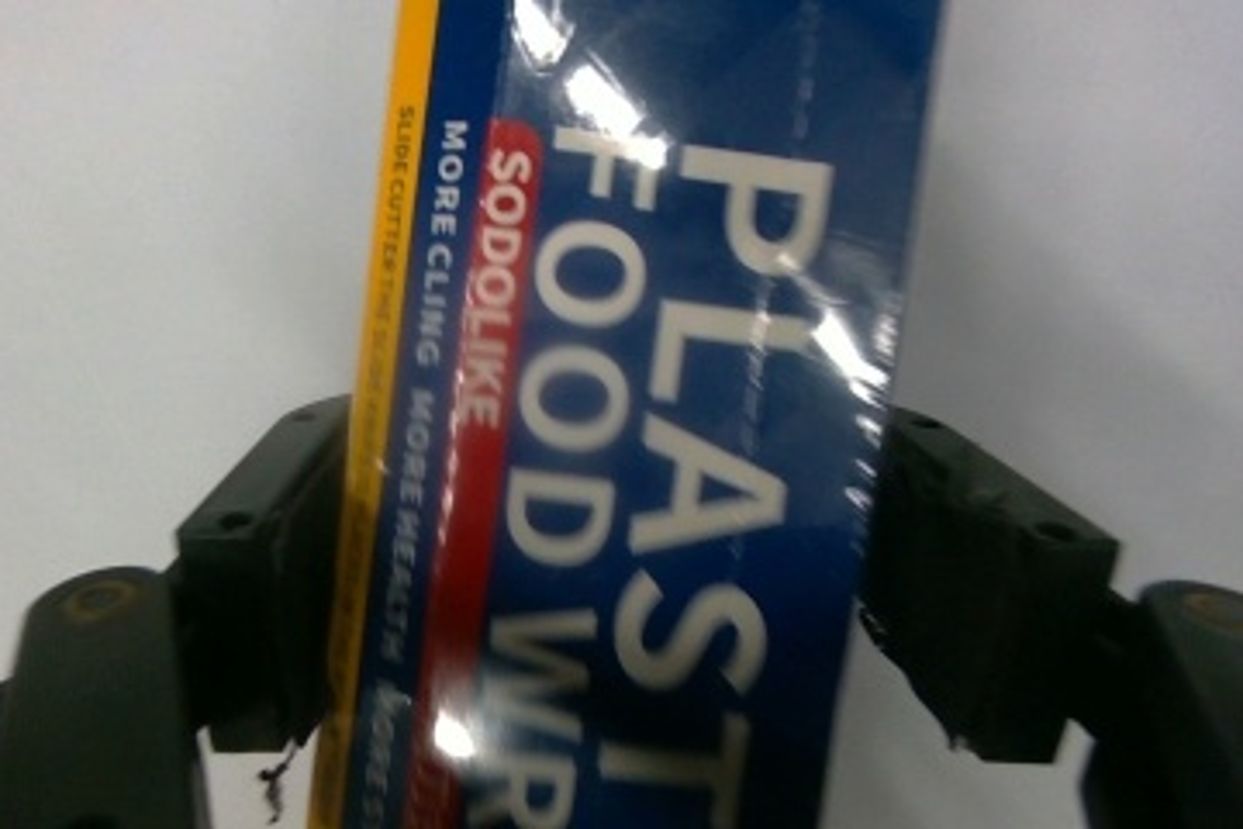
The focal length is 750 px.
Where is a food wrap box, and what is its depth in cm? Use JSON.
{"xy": [654, 160], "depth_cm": 7.0}
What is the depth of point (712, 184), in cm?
6.9
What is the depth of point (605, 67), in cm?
7.0
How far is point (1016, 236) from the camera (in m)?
0.119
